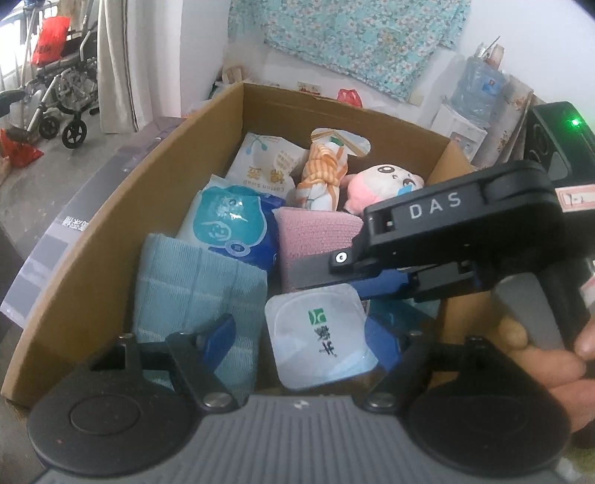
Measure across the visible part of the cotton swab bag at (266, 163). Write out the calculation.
Physical size ≈ 8.2 cm
Edges: (237, 153), (299, 175)
Apparent size = √((299 - 237)² + (175 - 153)²) = 66 px
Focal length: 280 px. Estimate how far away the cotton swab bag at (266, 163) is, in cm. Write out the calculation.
Depth = focal length × physical size / apparent size = 280 × 8.2 / 66 = 34.8 cm
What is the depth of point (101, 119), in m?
1.115
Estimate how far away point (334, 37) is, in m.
1.284
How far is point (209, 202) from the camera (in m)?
0.236
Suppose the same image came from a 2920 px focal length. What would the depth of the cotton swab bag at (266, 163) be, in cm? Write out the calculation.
Depth = focal length × physical size / apparent size = 2920 × 8.2 / 66 = 362.8 cm
